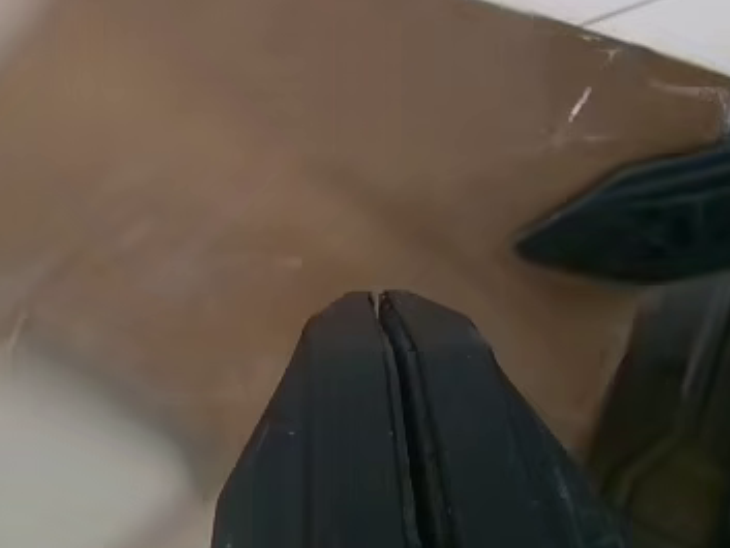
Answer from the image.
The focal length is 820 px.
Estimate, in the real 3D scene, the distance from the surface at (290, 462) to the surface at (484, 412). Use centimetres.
1.7 cm.
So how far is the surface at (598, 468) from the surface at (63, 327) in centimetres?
13.4 cm.
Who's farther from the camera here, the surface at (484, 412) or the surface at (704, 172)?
The surface at (704, 172).
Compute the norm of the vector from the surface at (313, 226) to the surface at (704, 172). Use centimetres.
8.4 cm.
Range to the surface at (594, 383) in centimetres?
18.9 cm.
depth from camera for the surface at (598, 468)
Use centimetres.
19.4 cm.
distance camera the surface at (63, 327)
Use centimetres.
20.0 cm.
